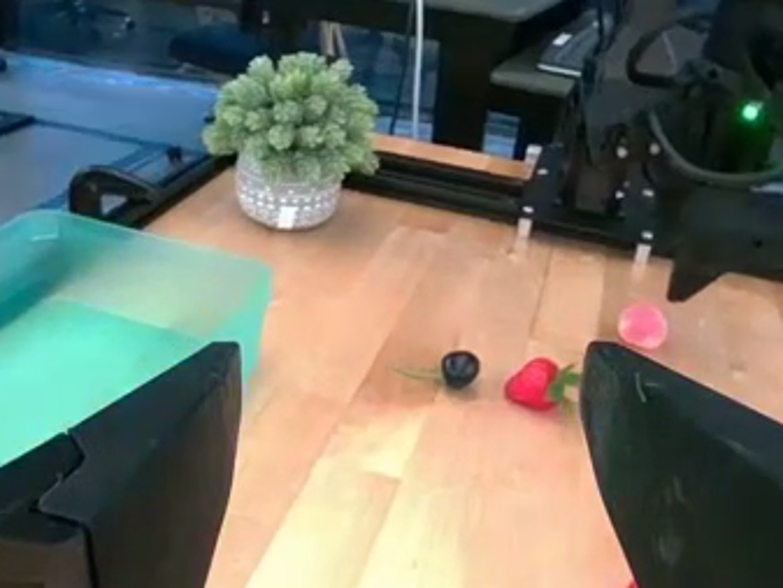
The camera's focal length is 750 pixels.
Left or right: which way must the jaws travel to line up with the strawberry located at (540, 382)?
right

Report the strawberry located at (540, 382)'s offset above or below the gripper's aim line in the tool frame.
down by 0.182 meters

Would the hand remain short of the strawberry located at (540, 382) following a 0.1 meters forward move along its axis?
yes

